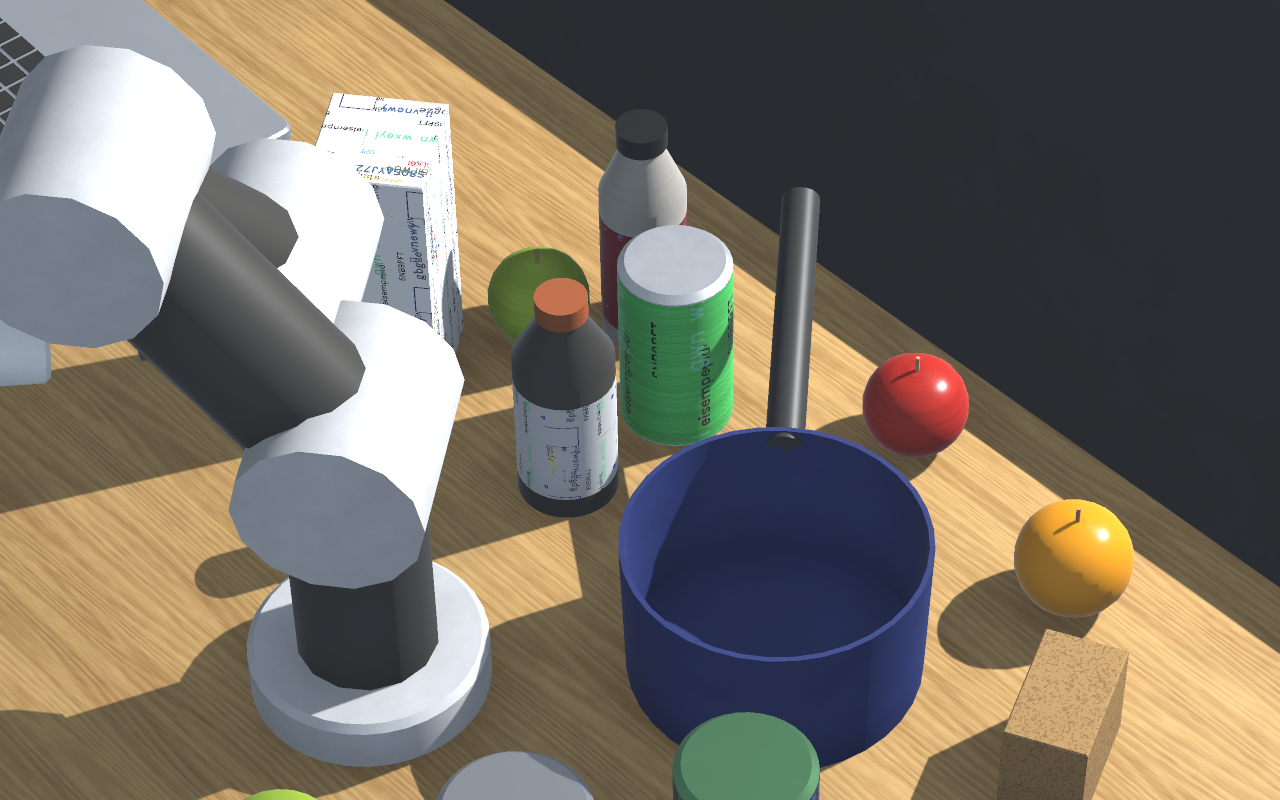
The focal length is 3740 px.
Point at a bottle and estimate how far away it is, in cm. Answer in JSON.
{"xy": [565, 405], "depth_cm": 208.2}
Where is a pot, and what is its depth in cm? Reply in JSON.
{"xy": [779, 560], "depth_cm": 211.7}
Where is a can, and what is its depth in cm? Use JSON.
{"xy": [675, 334], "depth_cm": 211.6}
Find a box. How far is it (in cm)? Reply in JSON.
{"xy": [1063, 720], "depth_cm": 195.6}
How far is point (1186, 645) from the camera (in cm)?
207.3
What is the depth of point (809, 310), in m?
2.113
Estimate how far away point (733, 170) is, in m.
2.709
